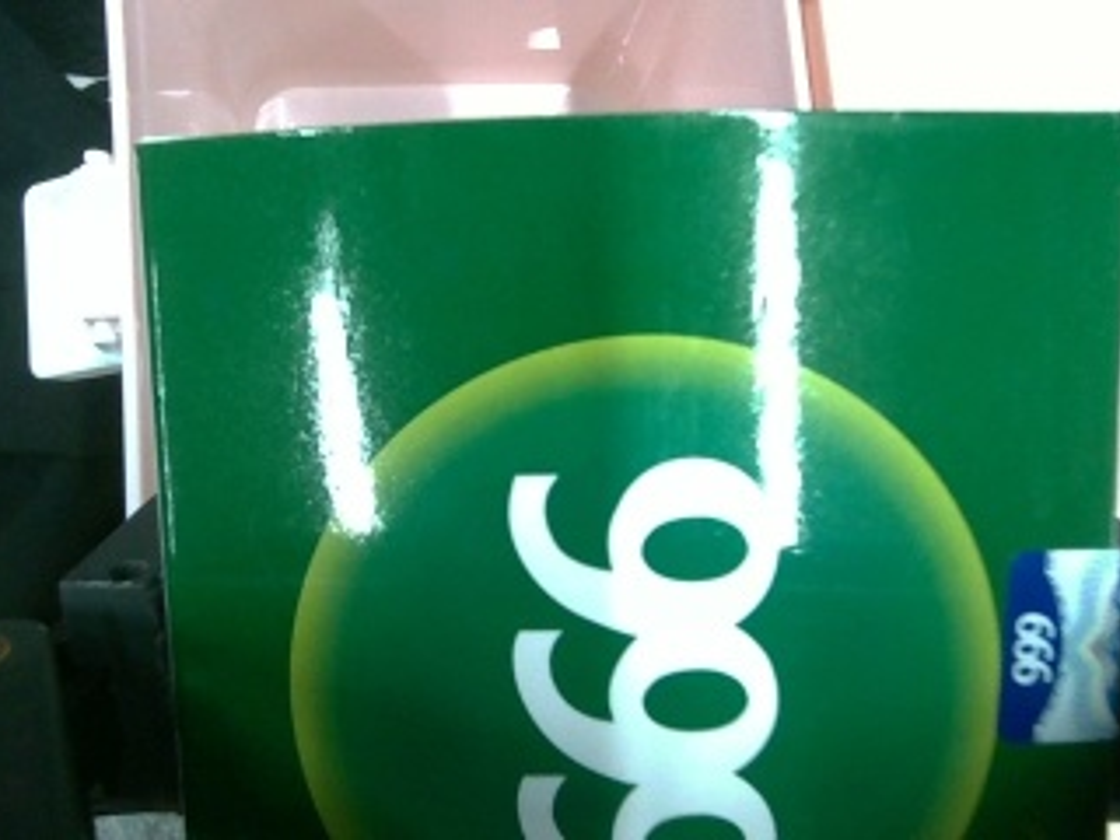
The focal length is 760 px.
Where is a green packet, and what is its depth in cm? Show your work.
Pixel: (638, 386)
Edges: (162, 476), (1111, 476)
Size in pixels = 1111 - 162 = 949 px
True size ≈ 8.0 cm
Distance from the camera = focal length * true size / size in pixels = 760 * 8.0 / 949 = 6.4 cm
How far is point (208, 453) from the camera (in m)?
0.063
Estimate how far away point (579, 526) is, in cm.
6.3
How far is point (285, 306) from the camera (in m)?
0.061
